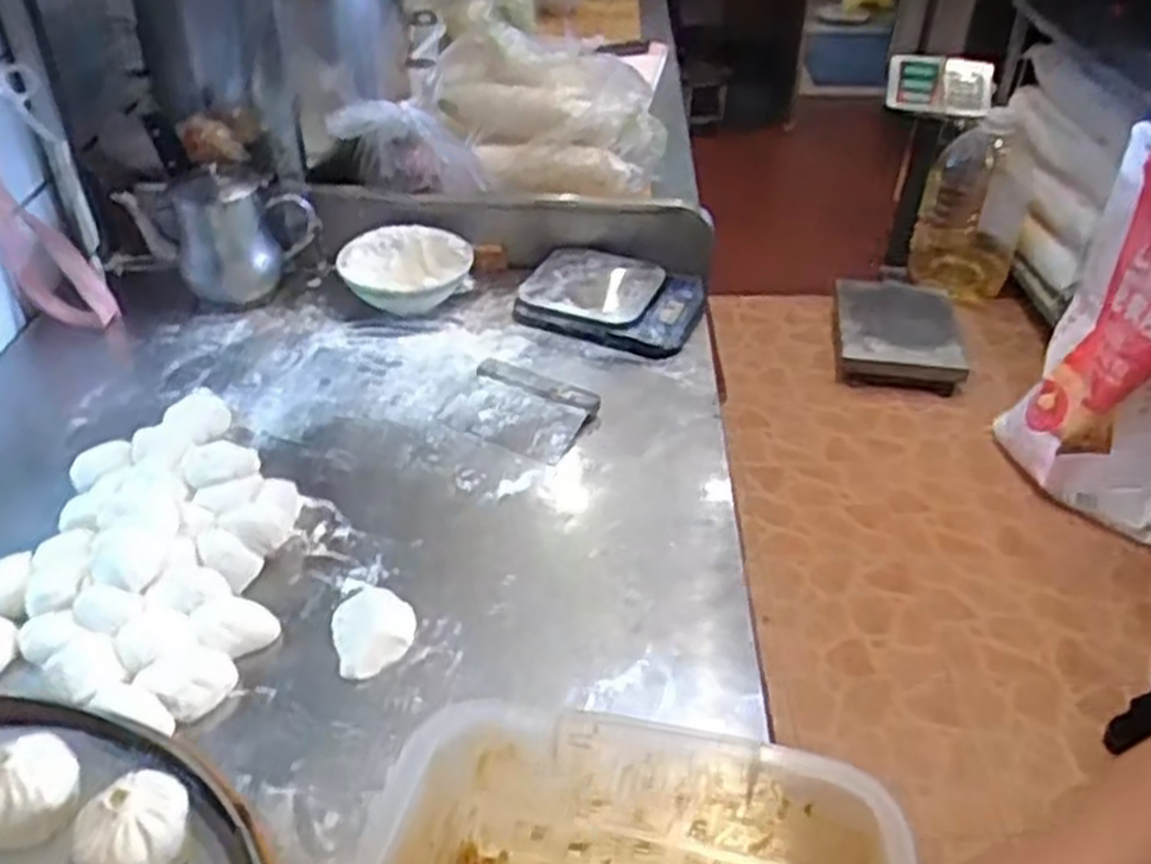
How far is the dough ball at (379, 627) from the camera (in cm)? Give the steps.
Edges: (366, 585), (366, 679)
True size ≈ 7.7 cm
Apparent size = 679 - 585 = 94 px
Focal length ≈ 960 px
Depth = focal length · true size / apparent size = 960 · 7.7 / 94 = 78.6 cm
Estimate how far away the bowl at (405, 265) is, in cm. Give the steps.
Edges: (335, 263), (473, 263)
True size ≈ 16.5 cm
Apparent size = 473 - 335 = 138 px
Depth = focal length · true size / apparent size = 960 · 16.5 / 138 = 114.8 cm
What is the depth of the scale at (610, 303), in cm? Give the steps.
Edges: (527, 277), (697, 323)
True size ≈ 21.4 cm
Apparent size = √((697 - 527)² + (323 - 277)²) = 176 px
Depth = focal length · true size / apparent size = 960 · 21.4 / 176 = 116.7 cm
